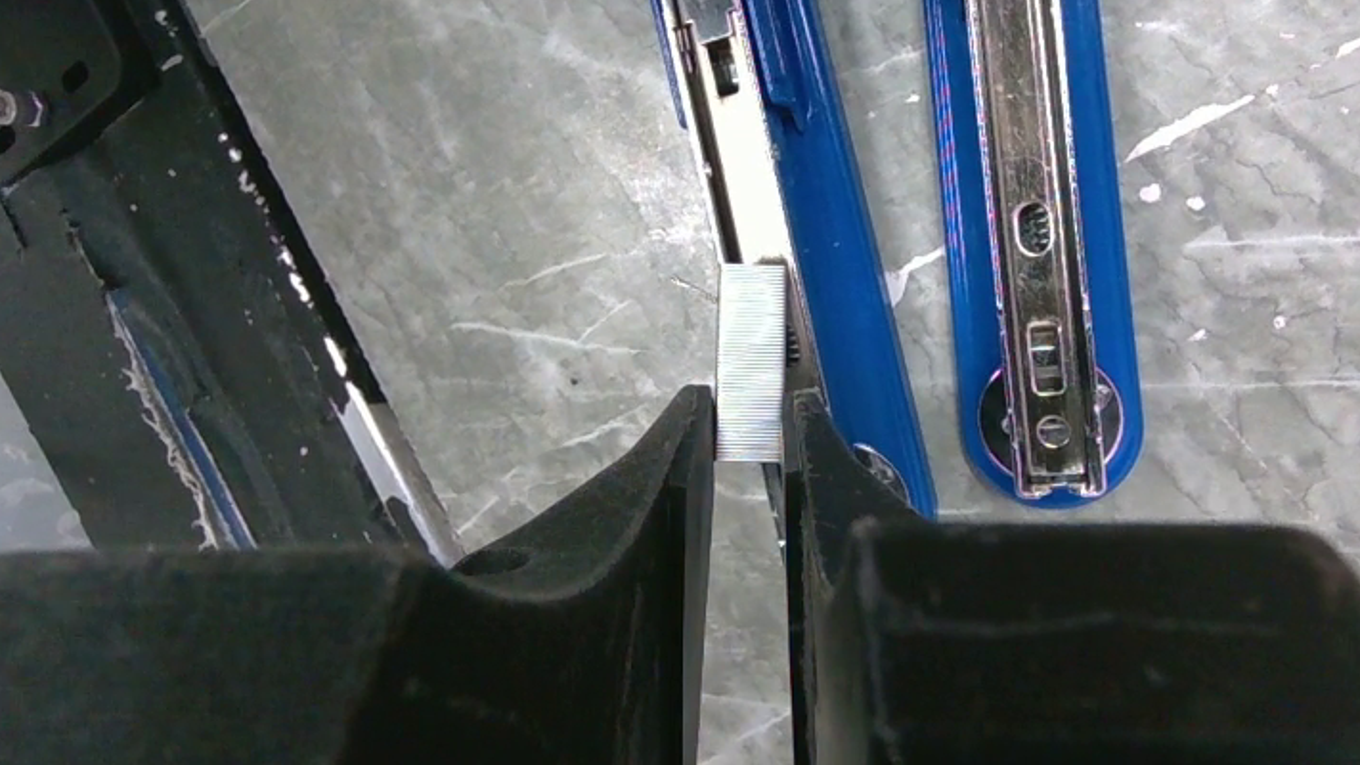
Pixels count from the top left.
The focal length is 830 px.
<question>From end to end, how long is the staples near [754, 364]?
[A] 67 millimeters [B] 34 millimeters [C] 132 millimeters</question>
<answer>B</answer>
<question>width of the staples near [754, 364]?
[A] 23 millimeters [B] 12 millimeters</question>
<answer>B</answer>
<question>In the actual world, the staples near [754, 364] is how far from the black rail near [190, 291]?
[A] 67 millimeters [B] 192 millimeters [C] 113 millimeters</question>
<answer>B</answer>
